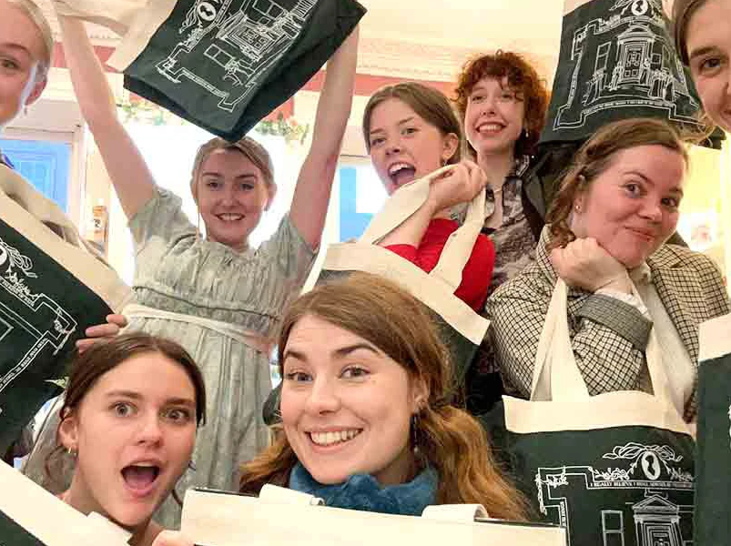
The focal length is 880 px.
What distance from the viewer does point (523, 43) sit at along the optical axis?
186 inches

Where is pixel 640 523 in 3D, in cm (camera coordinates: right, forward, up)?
(41, 132, -38)

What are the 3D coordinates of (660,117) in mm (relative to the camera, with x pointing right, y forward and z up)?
(587, 1789, 308)

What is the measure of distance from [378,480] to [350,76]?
1014mm

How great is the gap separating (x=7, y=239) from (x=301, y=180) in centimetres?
68

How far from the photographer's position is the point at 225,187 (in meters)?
2.13

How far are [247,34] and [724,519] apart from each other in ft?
4.19

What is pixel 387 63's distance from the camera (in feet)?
15.5

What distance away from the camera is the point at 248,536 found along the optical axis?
3.31 ft

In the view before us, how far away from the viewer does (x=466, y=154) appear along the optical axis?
2.04 meters

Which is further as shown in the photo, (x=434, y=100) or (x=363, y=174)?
(x=363, y=174)

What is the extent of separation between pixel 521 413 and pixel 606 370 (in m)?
0.17

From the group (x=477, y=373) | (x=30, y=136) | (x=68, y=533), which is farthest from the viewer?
(x=30, y=136)

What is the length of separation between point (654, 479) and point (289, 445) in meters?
0.56

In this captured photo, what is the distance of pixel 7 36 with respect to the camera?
1.81m

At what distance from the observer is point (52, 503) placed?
1.16 metres

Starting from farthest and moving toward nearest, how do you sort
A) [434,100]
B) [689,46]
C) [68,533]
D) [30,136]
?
[30,136]
[434,100]
[689,46]
[68,533]

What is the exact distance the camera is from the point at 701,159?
4.04 m

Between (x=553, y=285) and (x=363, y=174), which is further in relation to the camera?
(x=363, y=174)

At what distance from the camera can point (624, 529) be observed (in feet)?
4.30

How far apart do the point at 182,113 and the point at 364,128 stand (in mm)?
513

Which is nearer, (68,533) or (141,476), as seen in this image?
(68,533)

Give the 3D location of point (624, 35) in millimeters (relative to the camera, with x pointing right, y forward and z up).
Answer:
(526, 1830, 482)
